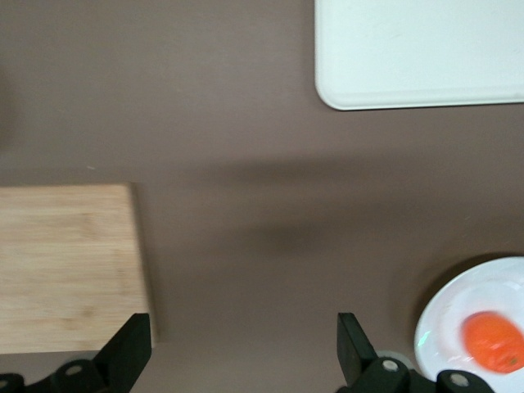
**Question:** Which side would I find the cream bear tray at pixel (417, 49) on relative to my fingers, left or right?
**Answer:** I'm going with right.

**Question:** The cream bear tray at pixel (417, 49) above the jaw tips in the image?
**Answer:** Yes.

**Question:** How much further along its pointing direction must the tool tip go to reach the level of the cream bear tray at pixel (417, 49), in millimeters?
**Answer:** 212mm more.

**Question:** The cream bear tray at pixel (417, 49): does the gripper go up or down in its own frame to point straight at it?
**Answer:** Shift up.

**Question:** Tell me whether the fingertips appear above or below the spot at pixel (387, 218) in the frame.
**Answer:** In the frame, the fingertips are below the spot at pixel (387, 218).

